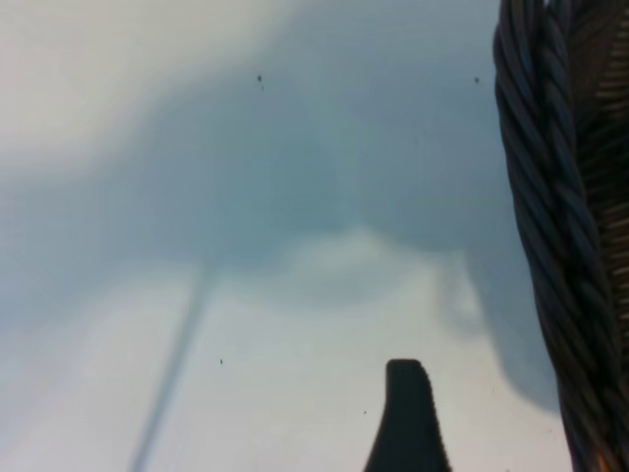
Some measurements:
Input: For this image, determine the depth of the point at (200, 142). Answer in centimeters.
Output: About 23.9 centimeters
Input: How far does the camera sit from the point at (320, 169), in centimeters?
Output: About 23.7 centimeters
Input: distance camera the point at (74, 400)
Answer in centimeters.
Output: About 24.0 centimeters
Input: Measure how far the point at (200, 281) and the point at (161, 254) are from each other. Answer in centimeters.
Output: About 2.2 centimeters
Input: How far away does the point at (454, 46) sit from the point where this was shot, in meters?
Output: About 0.235 meters
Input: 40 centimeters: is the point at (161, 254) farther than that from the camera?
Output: No
